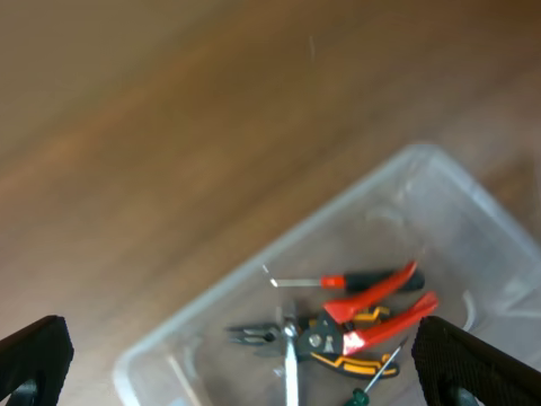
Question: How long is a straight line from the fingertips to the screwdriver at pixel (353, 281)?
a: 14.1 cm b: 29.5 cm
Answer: b

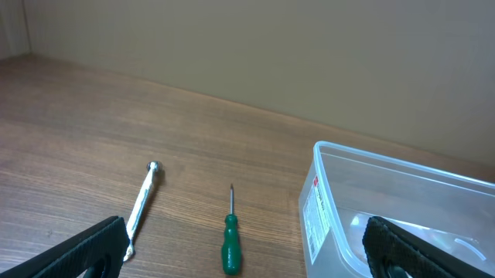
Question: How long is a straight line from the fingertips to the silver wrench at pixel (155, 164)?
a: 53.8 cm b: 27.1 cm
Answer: b

